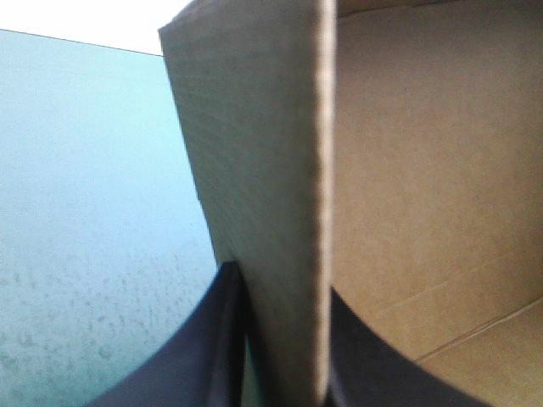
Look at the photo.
Input: Under 730 millimetres from the camera, the surface at (x=95, y=342)? (Y/N)
Output: Y
Input: Can you tell if the surface at (x=196, y=253) is closer to the camera than the surface at (x=153, y=376)? (Y/N)
Output: N
Input: Estimate how far from the lens the surface at (x=146, y=59) is. I need it in mm.
Output: Roughly 567 millimetres.
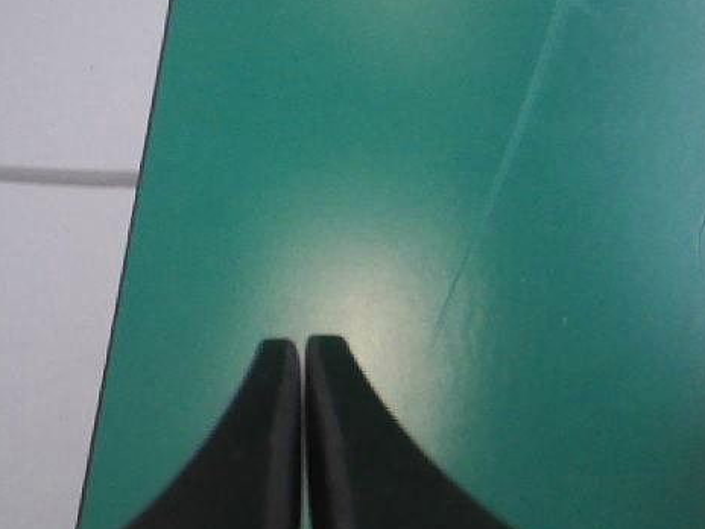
Input: Under 200 millimetres from the camera, the surface at (x=158, y=227)? (Y/N)
Output: N
Input: Can you tell if the surface at (x=281, y=17) is closer to the camera than the surface at (x=629, y=464)? (Y/N)
Output: N
Input: Estimate how far from the lens the surface at (x=252, y=84) is. I need it in mm.
Output: Roughly 340 millimetres.
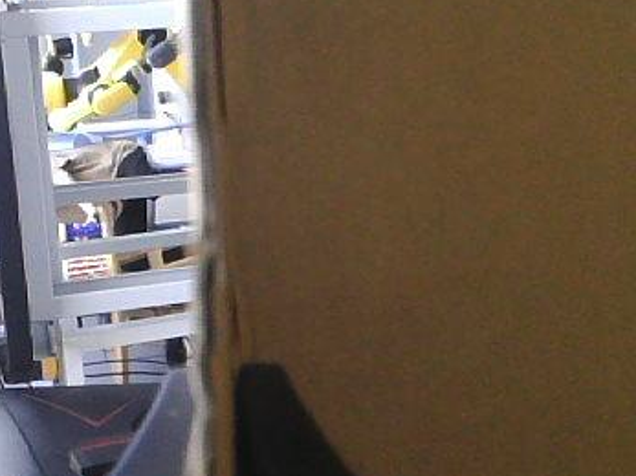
Input: Under 7000 millimetres from the camera, the surface at (x=88, y=99)? (Y/N)
Output: Y
Input: Estimate how far from the lens the surface at (x=30, y=295) is. I need it in mm.
Output: Roughly 2037 millimetres.
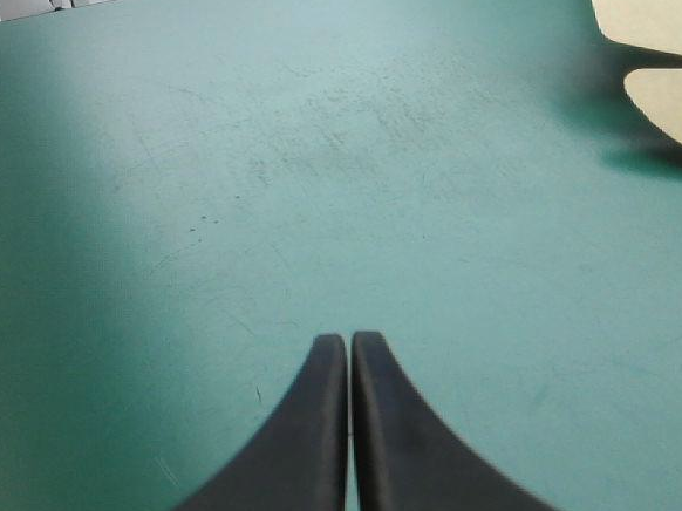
Input: Under 500 millimetres from the camera, the surface at (x=618, y=254)? (Y/N)
Output: Y
Input: Estimate how far from the lens the surface at (x=681, y=411) is. I need it in mm.
Output: Roughly 296 millimetres.
